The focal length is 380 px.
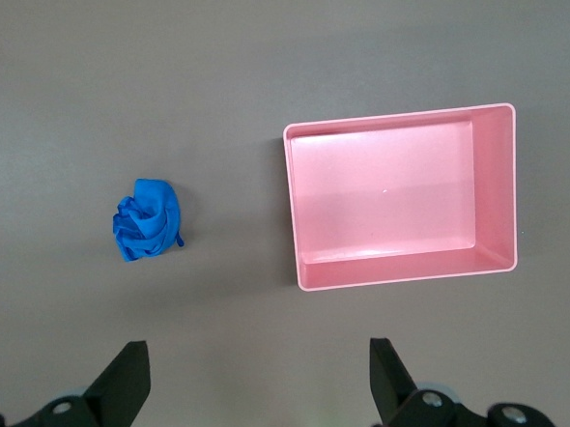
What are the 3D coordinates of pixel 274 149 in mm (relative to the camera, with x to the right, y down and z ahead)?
(-17, -104, 607)

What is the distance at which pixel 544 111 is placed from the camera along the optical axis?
0.595m

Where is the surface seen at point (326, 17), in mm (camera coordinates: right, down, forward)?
(64, -303, 573)

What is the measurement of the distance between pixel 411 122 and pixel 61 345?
2.344ft

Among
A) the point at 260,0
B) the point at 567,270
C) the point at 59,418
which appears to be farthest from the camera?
the point at 567,270

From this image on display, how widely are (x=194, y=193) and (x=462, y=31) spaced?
497 mm

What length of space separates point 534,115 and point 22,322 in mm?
940

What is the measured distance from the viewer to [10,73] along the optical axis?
590 millimetres

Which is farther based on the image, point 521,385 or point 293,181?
point 521,385

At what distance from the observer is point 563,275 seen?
640mm

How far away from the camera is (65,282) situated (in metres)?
0.649

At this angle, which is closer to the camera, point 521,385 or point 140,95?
point 140,95

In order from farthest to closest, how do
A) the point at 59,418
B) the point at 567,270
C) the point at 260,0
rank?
the point at 567,270
the point at 260,0
the point at 59,418

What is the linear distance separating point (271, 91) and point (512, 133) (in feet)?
1.161

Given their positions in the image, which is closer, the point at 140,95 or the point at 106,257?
the point at 140,95

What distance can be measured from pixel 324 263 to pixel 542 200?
379mm

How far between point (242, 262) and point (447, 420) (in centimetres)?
55.7

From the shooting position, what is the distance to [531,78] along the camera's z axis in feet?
1.924

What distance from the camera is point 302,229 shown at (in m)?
0.627

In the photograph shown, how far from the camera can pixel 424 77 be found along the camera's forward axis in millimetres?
587

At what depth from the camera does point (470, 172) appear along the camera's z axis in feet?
1.998

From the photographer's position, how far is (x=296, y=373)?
674 mm

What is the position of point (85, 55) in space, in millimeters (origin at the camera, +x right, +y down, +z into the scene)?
(-317, -251, 585)
